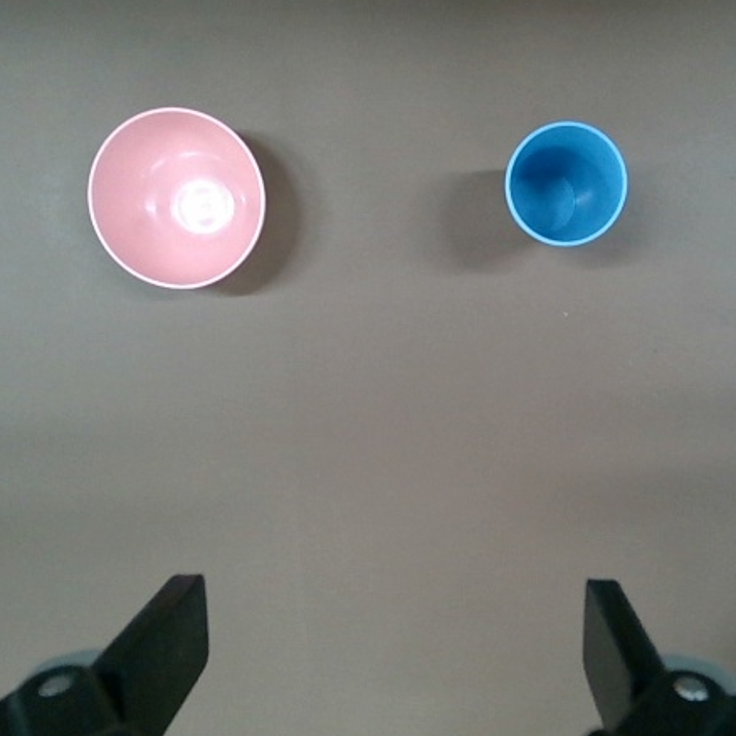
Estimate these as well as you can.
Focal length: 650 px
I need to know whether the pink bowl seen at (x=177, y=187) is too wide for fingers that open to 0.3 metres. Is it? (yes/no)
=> no
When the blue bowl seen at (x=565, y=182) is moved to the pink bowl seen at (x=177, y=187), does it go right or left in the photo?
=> left
